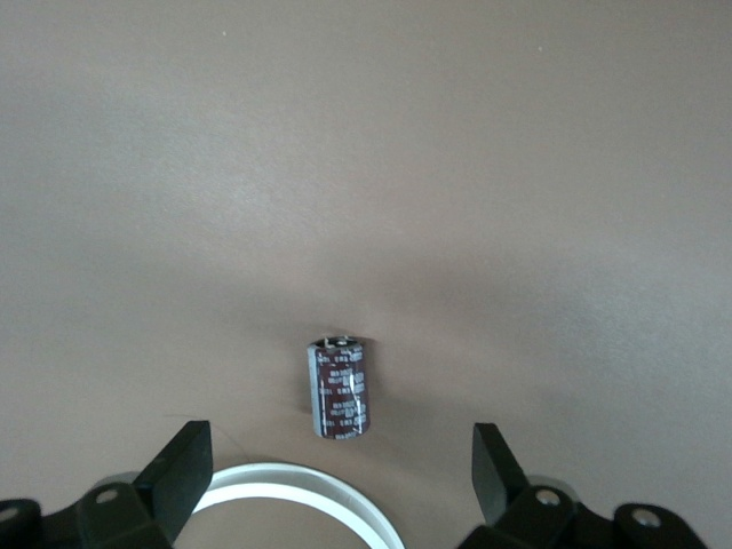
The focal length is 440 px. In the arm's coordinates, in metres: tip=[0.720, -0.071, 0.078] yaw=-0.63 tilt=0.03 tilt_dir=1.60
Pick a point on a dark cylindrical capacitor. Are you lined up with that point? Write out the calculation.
Dark cylindrical capacitor: pixel (339, 394)
Going straight down, the gripper lands at: (351, 399)
Gap right in the picture ~ -0.006 m
Gap up in the picture ~ 0.003 m
Picture right, in the arm's axes = (cos(yaw), sin(yaw)) = (cos(-0.63), sin(-0.63)) = (0.808, -0.589)
Picture up, in the arm's axes = (-sin(yaw), cos(yaw)) = (0.589, 0.808)
Move = gap right * picture right + gap up * picture up = -0.006 * (0.808, -0.589) + 0.003 * (0.589, 0.808) = (-0.003, 0.006) m
New position = tip + move = (0.720, -0.071) + (-0.003, 0.006) = (0.717, -0.065) m
Distance to move = sqrt((-0.003)**2 + 0.006**2) = 0.007 m
Lined up (within 0.02 m)? 0.007 < 0.02, so yes
